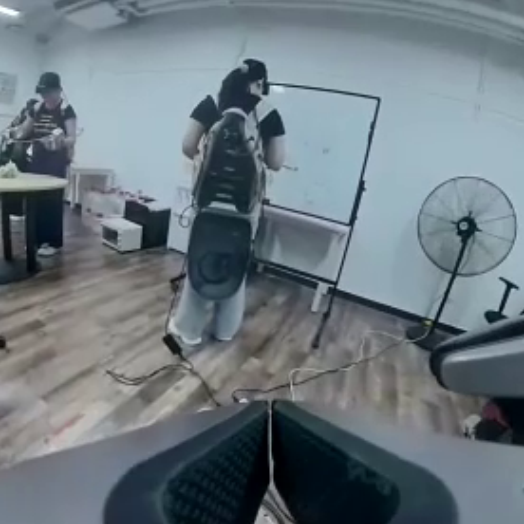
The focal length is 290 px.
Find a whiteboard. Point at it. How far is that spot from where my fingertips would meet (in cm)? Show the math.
Where the fingertips would meet: pixel (284, 396), depth ~ 11.0 cm
Whiteboard: pixel (319, 154), depth ~ 189.0 cm
Ahead = object depth - fingertip depth = 189.0 - 11.0 = 178.0 cm
Right of the fingertips ~ 36.9 cm
Down from the fingertips ~ -80.9 cm
Total distance = sqrt(ahead**2 + right**2 + down**2) = sqrt(178.0**2 + 36.9**2 + (-80.9)**2) = 199.0 cm
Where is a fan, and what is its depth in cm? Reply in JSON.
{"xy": [467, 226], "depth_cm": 199.0}
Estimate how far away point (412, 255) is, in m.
2.557
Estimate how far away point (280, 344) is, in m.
1.864
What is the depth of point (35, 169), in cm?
209.3
